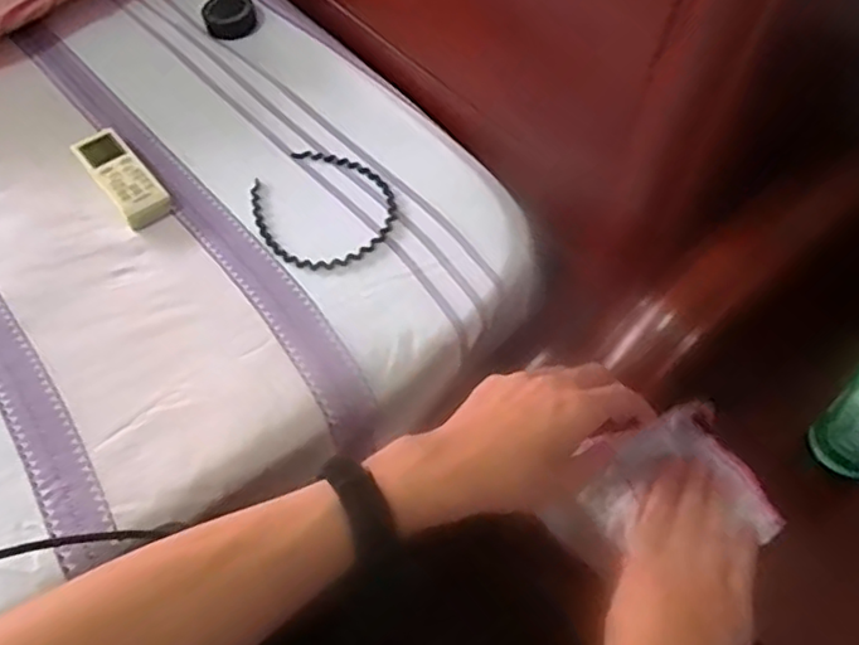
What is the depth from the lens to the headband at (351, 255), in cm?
67.6
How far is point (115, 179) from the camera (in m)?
0.693
